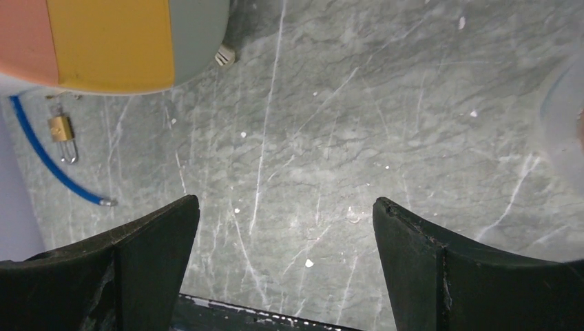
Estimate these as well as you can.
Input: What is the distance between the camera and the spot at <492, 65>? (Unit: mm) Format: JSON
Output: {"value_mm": 216}
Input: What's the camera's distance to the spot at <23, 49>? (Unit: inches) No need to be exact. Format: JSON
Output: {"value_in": 6}
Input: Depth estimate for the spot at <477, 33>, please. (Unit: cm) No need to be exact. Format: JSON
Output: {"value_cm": 22}
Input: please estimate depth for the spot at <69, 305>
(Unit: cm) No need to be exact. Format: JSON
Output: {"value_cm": 7}
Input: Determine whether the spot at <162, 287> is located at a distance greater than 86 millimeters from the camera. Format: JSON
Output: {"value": true}
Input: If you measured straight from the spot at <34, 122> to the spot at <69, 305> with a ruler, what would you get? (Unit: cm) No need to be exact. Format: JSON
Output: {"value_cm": 68}
